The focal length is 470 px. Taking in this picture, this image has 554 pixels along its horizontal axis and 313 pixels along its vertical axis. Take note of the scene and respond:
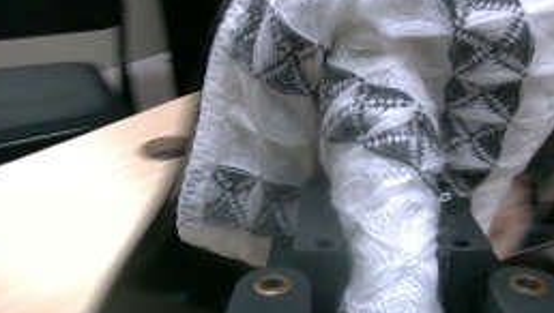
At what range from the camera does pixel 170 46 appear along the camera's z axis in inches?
60.93

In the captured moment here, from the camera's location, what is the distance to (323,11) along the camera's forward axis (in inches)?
3.31

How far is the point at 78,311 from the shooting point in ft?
1.04

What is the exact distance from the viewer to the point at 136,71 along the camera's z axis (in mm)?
1775

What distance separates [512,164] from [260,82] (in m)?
0.05

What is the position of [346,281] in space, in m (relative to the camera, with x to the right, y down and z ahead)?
(0.012, 0.021, 0.078)

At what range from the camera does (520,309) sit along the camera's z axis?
61 mm

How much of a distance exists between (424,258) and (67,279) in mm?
325

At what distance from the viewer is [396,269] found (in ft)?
0.24

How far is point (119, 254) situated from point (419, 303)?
12.93 inches

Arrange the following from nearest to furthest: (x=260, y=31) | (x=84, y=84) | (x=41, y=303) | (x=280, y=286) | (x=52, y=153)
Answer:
1. (x=280, y=286)
2. (x=260, y=31)
3. (x=41, y=303)
4. (x=52, y=153)
5. (x=84, y=84)

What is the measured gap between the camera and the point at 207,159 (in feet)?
0.38

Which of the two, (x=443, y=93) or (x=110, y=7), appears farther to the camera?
(x=110, y=7)

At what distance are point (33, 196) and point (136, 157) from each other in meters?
0.10

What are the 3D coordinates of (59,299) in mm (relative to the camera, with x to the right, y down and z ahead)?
(-146, 97, 326)

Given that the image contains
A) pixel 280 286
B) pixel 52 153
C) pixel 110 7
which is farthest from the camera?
pixel 110 7

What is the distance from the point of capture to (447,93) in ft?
0.28

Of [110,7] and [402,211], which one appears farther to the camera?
[110,7]

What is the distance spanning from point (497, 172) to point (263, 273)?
2.10 inches

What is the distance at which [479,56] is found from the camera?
8.2 centimetres

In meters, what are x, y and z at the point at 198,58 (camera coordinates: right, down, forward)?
(-0.248, -0.314, 1.565)

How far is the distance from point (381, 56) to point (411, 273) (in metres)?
0.04

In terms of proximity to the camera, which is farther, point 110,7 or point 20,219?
point 110,7
